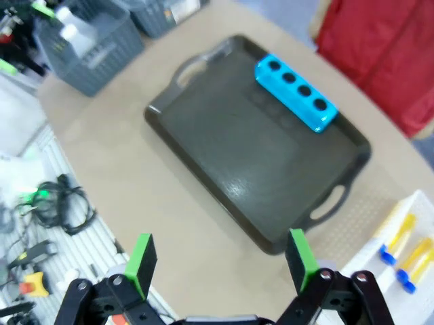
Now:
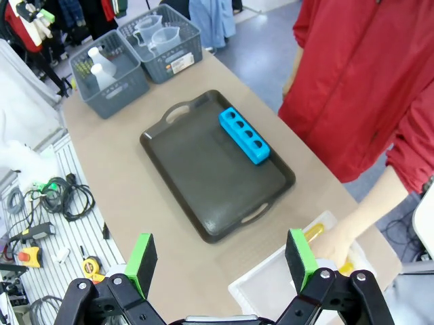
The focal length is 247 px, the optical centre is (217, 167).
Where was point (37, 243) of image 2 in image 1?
[40, 266]
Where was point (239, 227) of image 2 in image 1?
[311, 227]
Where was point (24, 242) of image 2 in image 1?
[24, 267]
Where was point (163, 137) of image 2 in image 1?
[177, 108]
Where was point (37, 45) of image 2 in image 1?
[8, 35]
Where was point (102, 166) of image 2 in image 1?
[97, 162]
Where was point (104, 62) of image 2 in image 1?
[80, 24]
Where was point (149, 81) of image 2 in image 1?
[144, 37]
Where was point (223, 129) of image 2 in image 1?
[261, 87]
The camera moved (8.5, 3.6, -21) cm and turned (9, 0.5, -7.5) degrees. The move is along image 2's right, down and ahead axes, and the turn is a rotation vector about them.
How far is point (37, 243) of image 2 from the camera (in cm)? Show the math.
In image 1: (40, 266)
Lens distortion: too large to triangulate
Depth by eye ~ 78.2 cm
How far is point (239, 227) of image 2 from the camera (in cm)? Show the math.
In image 1: (311, 227)
Lens distortion: too large to triangulate
Depth by eye ~ 58.0 cm
